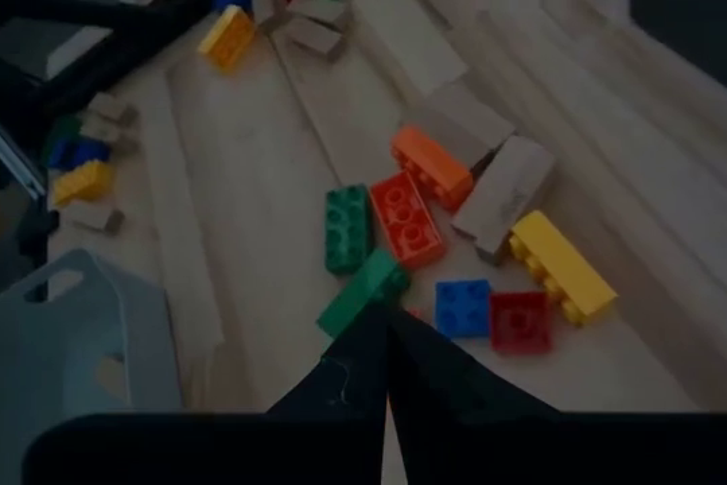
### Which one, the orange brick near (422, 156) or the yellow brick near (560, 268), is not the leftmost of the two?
the yellow brick

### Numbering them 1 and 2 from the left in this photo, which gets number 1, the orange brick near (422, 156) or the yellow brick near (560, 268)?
the orange brick

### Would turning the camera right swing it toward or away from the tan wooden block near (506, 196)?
toward

